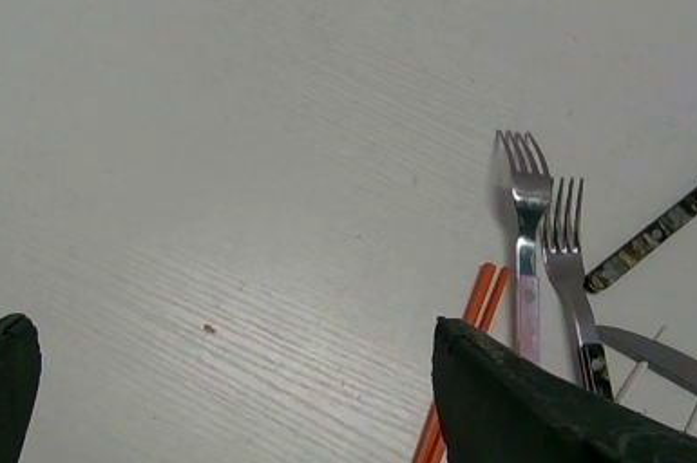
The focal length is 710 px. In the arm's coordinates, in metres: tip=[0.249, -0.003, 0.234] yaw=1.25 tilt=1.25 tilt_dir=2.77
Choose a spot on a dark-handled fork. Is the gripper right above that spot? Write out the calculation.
Dark-handled fork: at (563, 219)
Going straight down, the gripper lands at: (176, 442)
Gap right in the image ≈ 0.224 m
Gap up in the image ≈ 0.134 m
Image right, in the arm's axes = (cos(yaw), sin(yaw)) = (cos(1.25), sin(1.25)) = (0.315, 0.949)
Image up, in the arm's axes = (-sin(yaw), cos(yaw)) = (-0.949, 0.315)
Move = gap right · image right + gap up · image up = 0.224 · (0.315, 0.949) + 0.134 · (-0.949, 0.315) = (-0.057, 0.255) m
New position = tip + move = (0.249, -0.003) + (-0.057, 0.255) = (0.192, 0.252) m
Length of the move = √((-0.057)² + 0.255²) = 0.261 m
Lined up (within 0.02 m)? 0.261 ≥ 0.02, so no
